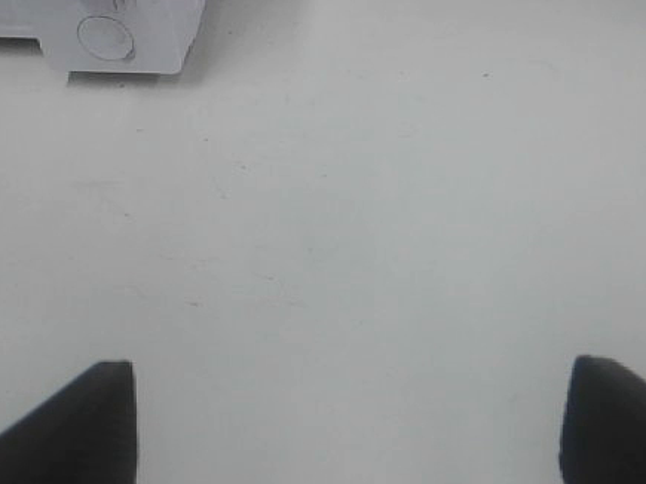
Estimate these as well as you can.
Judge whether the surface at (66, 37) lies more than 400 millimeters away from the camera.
Yep.
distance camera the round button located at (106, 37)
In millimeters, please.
500
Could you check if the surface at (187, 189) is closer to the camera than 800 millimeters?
Yep.
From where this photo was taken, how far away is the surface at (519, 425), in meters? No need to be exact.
0.37
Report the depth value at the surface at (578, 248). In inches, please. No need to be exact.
17
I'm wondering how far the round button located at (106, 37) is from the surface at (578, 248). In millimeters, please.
335
